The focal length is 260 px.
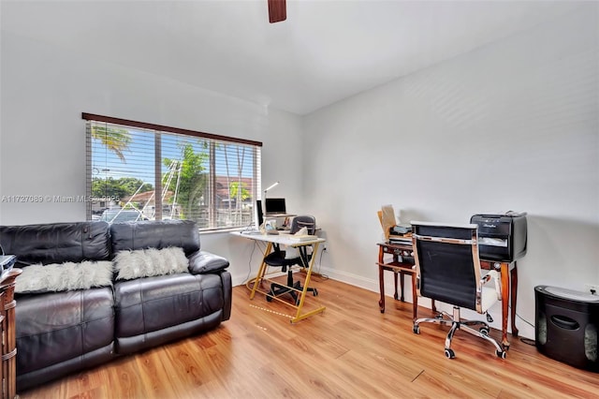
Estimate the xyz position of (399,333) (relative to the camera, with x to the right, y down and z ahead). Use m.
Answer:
(0.90, 1.21, 2.30)

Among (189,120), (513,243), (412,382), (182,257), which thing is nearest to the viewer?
(412,382)

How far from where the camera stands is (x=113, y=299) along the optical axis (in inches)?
76.0

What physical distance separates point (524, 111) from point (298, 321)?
284cm

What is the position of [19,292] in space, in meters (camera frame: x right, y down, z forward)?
(-1.90, 0.63, 1.73)

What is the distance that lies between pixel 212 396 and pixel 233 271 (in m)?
2.08

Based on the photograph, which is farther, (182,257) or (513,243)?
(182,257)

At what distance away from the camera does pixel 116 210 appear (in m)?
2.84

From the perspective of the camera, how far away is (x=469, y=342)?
215 cm

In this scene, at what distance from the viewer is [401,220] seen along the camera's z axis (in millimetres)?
3092

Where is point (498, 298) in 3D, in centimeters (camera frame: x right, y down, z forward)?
(152, 75, 195)

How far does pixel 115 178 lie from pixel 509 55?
13.5 feet

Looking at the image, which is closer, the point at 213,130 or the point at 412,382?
the point at 412,382

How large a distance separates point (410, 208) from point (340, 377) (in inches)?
78.0

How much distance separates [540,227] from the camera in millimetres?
2178

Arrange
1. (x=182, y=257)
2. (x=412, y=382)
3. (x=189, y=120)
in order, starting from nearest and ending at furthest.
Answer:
(x=412, y=382), (x=182, y=257), (x=189, y=120)

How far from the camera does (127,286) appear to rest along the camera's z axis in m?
2.04

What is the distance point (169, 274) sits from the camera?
2.31 m

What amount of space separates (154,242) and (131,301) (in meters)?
0.78

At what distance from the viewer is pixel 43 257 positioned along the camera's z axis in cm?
212

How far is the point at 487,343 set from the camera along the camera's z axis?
83.9 inches

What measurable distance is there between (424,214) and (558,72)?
161 cm
